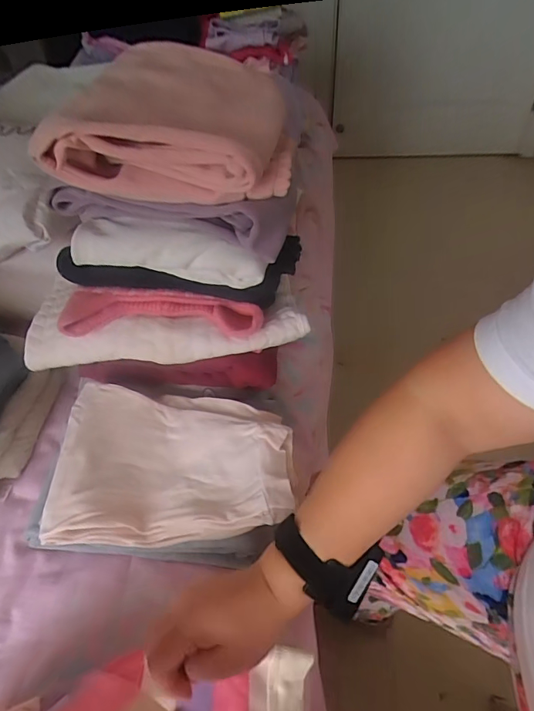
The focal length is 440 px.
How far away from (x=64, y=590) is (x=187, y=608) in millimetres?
185

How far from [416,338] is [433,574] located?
5.370 ft

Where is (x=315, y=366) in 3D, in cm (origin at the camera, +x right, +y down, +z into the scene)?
(7.6, 1.8, 69.5)

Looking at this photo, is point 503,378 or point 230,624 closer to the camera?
point 503,378

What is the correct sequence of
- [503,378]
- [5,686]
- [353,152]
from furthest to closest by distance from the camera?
1. [353,152]
2. [5,686]
3. [503,378]

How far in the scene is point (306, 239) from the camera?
0.801m

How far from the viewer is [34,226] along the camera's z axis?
21.59 inches

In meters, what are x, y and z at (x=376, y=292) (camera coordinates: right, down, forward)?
(0.445, -0.255, 1.783)

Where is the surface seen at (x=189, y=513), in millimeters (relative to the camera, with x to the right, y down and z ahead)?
(-75, 152, 425)

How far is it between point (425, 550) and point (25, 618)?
40.3 cm

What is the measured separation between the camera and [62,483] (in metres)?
0.429

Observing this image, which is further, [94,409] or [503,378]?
[94,409]

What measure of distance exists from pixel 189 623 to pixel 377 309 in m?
1.628

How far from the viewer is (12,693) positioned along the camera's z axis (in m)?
0.398

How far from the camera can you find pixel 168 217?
420mm

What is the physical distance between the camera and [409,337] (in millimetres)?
1947

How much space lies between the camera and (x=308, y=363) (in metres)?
0.678

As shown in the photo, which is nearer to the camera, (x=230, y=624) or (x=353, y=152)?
(x=230, y=624)

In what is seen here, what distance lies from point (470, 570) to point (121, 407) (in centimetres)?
38.7

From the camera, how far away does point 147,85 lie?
38.6cm

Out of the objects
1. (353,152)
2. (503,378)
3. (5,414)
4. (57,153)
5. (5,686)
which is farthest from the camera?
(353,152)

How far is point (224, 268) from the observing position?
43.5cm

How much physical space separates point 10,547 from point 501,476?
0.520 m
